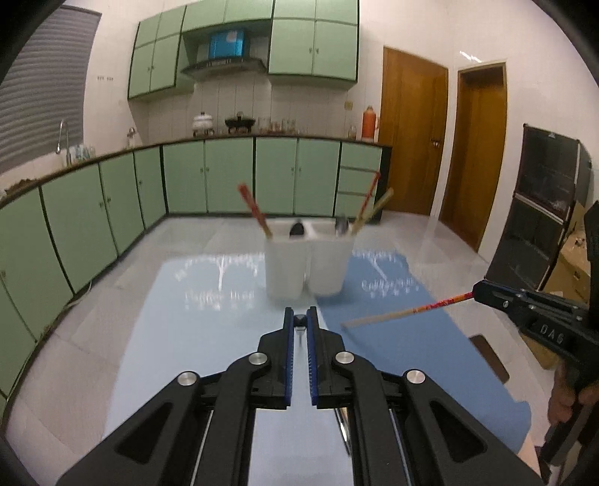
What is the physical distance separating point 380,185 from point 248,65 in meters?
1.696

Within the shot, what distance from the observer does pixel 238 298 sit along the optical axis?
1.304 feet

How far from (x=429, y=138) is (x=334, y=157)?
4.621ft

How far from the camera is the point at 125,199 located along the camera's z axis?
1345mm

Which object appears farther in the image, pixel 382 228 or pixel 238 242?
pixel 382 228

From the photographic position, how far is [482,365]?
26.1 cm

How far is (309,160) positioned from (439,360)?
1845 mm

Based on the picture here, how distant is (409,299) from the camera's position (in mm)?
419

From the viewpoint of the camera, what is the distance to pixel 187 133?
6.986 feet

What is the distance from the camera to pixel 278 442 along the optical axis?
18.8 cm

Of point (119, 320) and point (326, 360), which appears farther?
point (119, 320)

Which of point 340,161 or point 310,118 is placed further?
point 310,118

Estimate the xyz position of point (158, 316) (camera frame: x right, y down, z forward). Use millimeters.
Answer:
(-243, 107, 333)

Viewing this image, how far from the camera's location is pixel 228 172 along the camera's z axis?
1893 millimetres

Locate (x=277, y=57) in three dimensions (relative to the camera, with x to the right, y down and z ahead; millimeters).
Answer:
(-187, -1709, 1436)

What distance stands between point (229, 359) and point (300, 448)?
0.507ft

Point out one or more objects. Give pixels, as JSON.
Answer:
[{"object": "red-and-wood chopstick", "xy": [408, 311]}]

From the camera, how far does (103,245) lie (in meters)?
1.130
